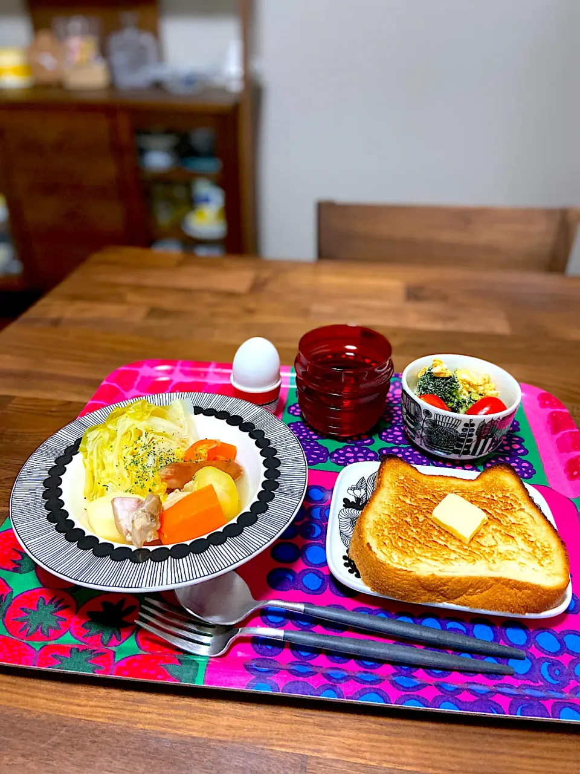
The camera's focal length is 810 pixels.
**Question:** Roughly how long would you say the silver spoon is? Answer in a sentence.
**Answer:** The estimate for the length of the silver spoon is 19.7 centimeters.

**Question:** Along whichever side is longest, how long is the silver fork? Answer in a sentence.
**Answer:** Lengthwise, the silver fork comes in at around 20.4 centimeters.

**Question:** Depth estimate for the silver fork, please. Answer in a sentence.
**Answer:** The distance between the lens and the silver fork is 43.1 centimeters.

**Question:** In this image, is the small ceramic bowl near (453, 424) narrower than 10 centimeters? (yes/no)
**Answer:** Yes.

